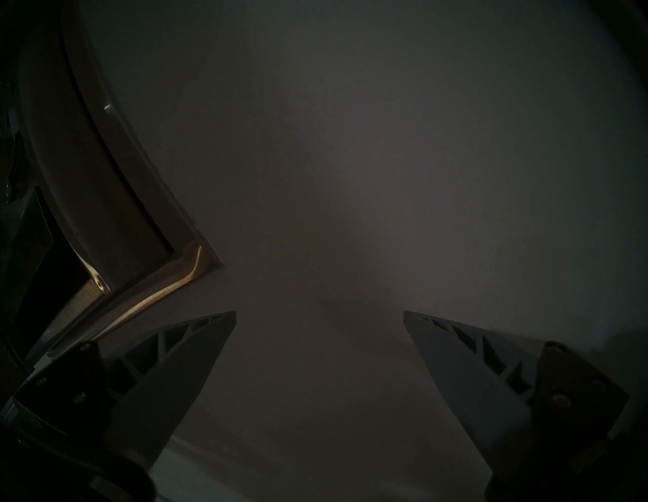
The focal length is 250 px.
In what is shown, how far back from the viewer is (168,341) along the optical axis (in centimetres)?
7.5

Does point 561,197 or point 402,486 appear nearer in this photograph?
point 561,197

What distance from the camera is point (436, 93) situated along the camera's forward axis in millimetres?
121

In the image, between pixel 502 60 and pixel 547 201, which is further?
pixel 547 201

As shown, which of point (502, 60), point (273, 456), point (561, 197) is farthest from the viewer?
point (273, 456)

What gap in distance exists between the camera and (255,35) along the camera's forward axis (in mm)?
116

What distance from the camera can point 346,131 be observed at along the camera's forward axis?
13.2 cm

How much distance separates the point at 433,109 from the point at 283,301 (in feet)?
0.496

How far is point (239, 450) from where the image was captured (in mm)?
253

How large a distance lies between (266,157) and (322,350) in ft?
0.470

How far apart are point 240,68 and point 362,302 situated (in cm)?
16.2

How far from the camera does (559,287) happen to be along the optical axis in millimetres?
154

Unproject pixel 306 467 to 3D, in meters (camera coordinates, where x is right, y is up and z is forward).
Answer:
(-0.015, -0.259, 0.255)

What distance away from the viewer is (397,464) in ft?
0.794

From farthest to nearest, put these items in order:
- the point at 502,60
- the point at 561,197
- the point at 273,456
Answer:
the point at 273,456, the point at 561,197, the point at 502,60

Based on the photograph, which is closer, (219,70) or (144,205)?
(219,70)

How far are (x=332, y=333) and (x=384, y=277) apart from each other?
5.8 centimetres

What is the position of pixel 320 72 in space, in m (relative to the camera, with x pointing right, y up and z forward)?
(0.000, 0.094, 0.122)

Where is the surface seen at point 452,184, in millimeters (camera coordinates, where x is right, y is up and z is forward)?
(77, 38, 137)

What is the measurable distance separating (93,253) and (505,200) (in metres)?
0.234

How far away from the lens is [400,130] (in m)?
0.129

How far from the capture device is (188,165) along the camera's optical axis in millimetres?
144

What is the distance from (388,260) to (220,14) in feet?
0.581
